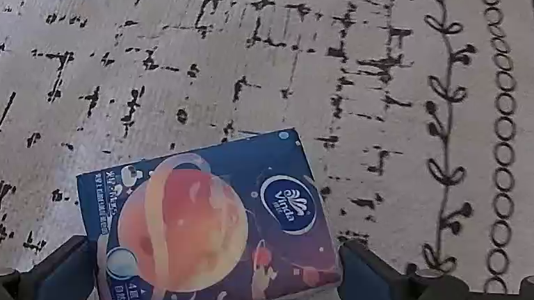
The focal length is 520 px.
- Find the distance between the orange planet and the camera.
[A] 13.0 cm
[B] 8.3 cm
- A
- I'm curious how wide the orange planet is.
[A] 0.8 cm
[B] 3.1 cm
[C] 1.5 cm
- B
